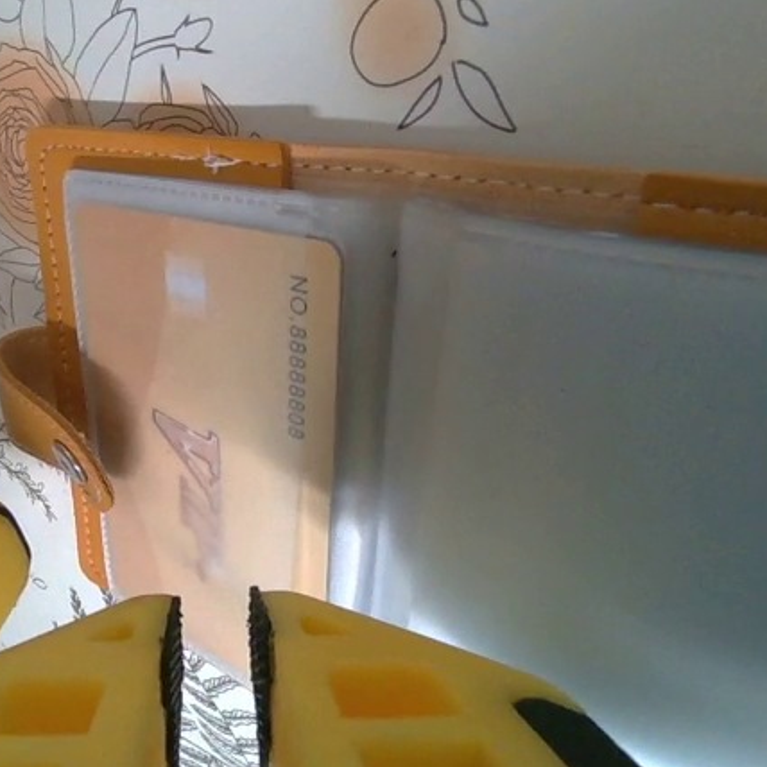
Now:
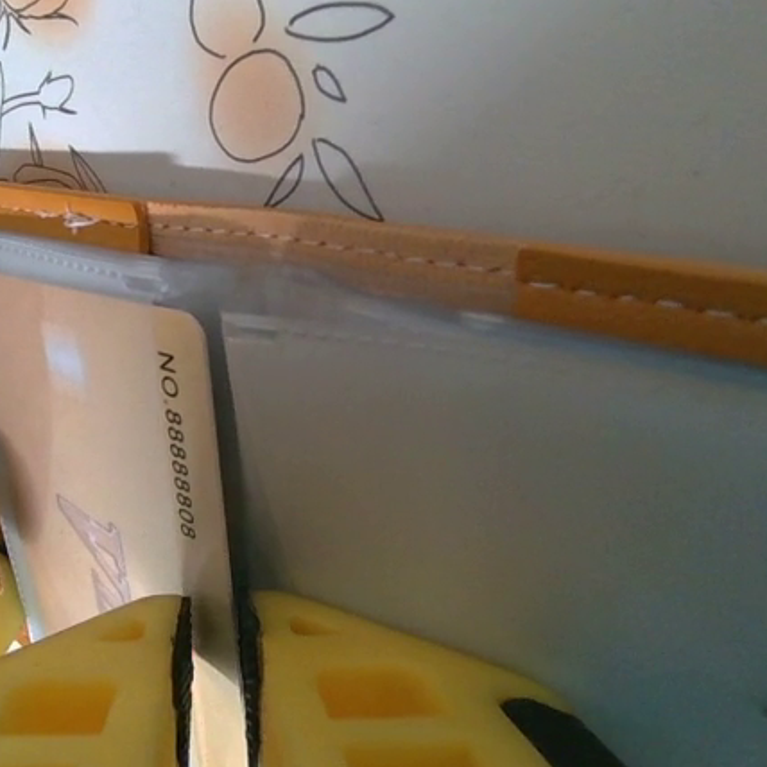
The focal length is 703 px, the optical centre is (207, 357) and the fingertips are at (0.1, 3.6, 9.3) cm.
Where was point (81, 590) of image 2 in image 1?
[164, 499]
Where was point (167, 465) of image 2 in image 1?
[283, 375]
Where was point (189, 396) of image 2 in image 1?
[317, 313]
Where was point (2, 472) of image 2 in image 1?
[95, 401]
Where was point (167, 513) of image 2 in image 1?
[276, 418]
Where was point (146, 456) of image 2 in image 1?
[261, 369]
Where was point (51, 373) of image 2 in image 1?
[168, 302]
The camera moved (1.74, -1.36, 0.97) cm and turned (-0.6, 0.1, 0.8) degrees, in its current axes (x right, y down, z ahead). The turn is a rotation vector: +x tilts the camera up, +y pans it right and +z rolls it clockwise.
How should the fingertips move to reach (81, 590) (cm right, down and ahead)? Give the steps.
Same point in image 1: (164, 499)
Lens distortion: small
With the camera's turn undone = (164, 499) rotated by (0.6, -0.1, -0.8) degrees = (165, 492)
Shift in y = 492 − 590 = -98 px
Pixels from centre = 492 − 357 = 135 px
Depth = (focal length × move down − pixels from centre × move ahead) / shift = (703 × (-1.36) − 135 × 0.97) / (-98) = (-956.08 − 130.95) / (-98) = -1087.03 / (-98) = 11.1 cm
Right of the camera = (x − centre x) × depth / focal length = (81 − 207) × 11.1 / 703 = -2.0 cm
Down from the camera = (y − centre y) × depth / focal length = (590 − 357) × 11.1 / 703 = 3.7 cm
From the fingertips = (right, down, depth) − fingertips = (-2.0, 3.7, 11.1) − (0.1, 3.6, 9.3) = (-2.1, 0.1, 1.8) cm
Between the fingers? no
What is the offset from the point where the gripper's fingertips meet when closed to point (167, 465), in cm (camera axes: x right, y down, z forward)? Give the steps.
Same point in image 1: (283, 375)
Lens distortion: small
With the camera's turn undone = (283, 375) rotated by (0.6, -0.1, -0.8) degrees = (282, 367)
Shift in x = 282 − 167 = 115 px
Pixels from centre = 282 − 207 = 75 px
Depth = (focal length × move right − pixels from centre × move ahead) / shift = (703 × 1.74 − 75 × 0.97) / 115 = (1223.22 − 72.75) / 115 = 1150.47 / 115 = 10.0 cm
Right of the camera = (x − centre x) × depth / focal length = (167 − 207) × 10.0 / 703 = -0.6 cm
Down from the camera = (y − centre y) × depth / focal length = (465 − 357) × 10.0 / 703 = 1.5 cm
From the fingertips = (right, down, depth) − fingertips = (-0.6, 1.5, 10.0) − (0.1, 3.6, 9.3) = (-0.7, -2.1, 0.7) cm
Between the fingers? maybe
